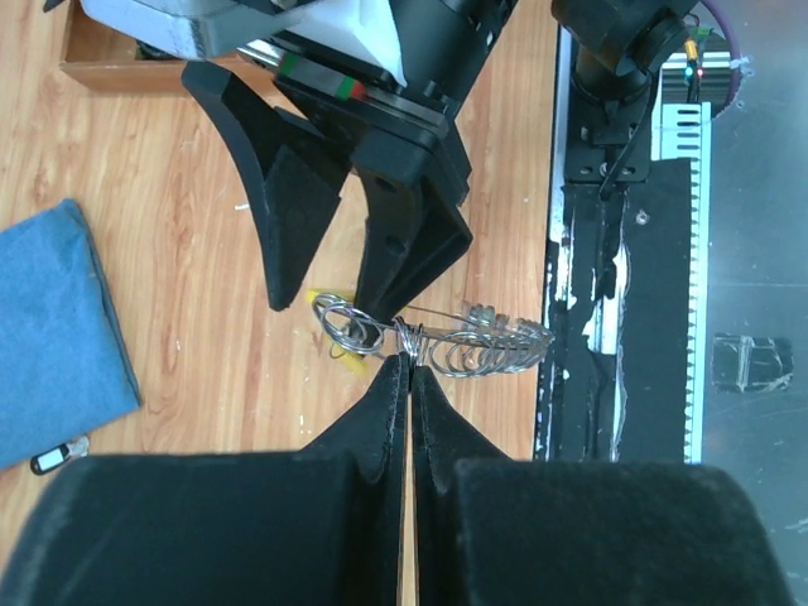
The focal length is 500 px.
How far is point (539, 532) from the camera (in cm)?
3.1
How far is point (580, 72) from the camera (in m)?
0.416
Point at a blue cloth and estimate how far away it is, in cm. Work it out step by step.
Position in the image: (68, 381)
Opposite edges: (9, 229), (72, 437)
Span in pixels = sqrt((72 - 9)^2 + (437 - 229)^2) = 217 px
Physical span: about 23.3 cm
Depth = focal length * physical span / span in pixels = 500 * 23.3 / 217 = 53.7 cm
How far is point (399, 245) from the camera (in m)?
0.180
